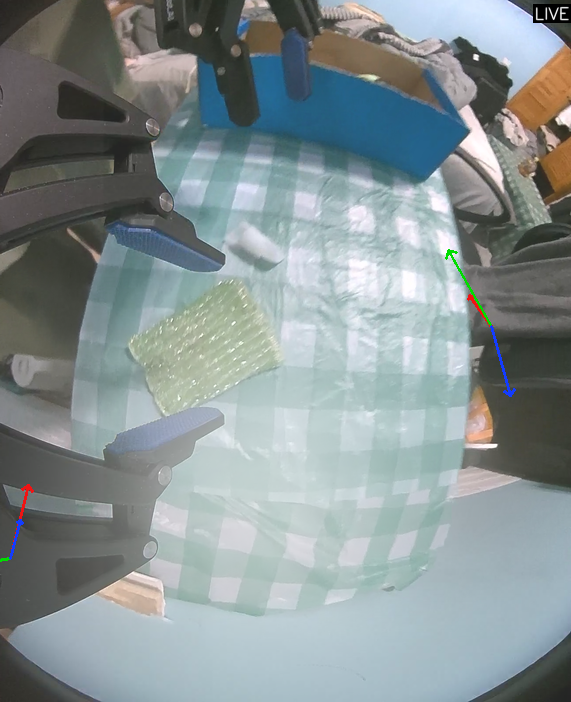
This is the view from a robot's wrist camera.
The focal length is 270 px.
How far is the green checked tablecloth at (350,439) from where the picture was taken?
21.4 cm
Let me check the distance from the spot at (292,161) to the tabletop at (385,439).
29.9 cm
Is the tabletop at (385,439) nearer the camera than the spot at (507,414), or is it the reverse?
the tabletop at (385,439)
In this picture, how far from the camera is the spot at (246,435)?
19.9 cm
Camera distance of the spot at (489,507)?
41.3 cm
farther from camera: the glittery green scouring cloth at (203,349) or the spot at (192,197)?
the spot at (192,197)
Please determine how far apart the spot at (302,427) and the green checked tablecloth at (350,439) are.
4.4 cm
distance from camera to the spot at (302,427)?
20.9 cm
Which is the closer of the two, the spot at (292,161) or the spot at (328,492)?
the spot at (328,492)
